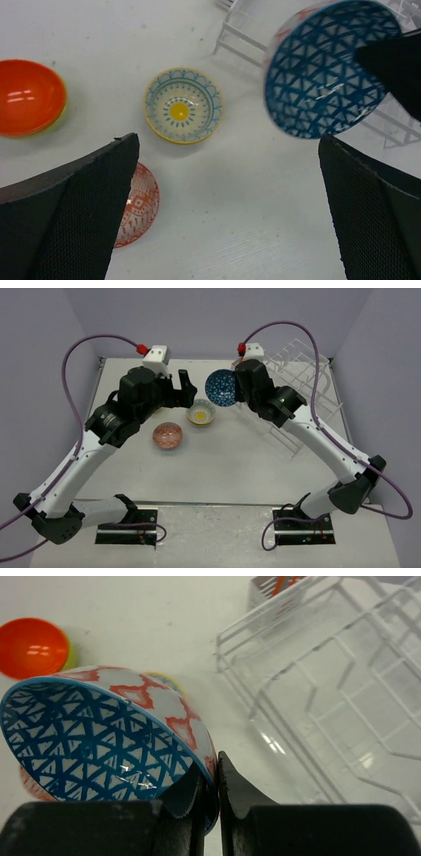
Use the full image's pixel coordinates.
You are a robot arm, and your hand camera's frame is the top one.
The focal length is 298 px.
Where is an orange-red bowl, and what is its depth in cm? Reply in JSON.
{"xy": [24, 96], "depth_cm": 42.7}
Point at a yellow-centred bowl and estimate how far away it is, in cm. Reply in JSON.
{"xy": [182, 105], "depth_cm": 49.5}
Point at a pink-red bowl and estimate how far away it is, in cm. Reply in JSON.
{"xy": [138, 202], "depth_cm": 44.1}
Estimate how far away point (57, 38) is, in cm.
50.2
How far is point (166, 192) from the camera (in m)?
0.47
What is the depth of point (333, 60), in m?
0.26
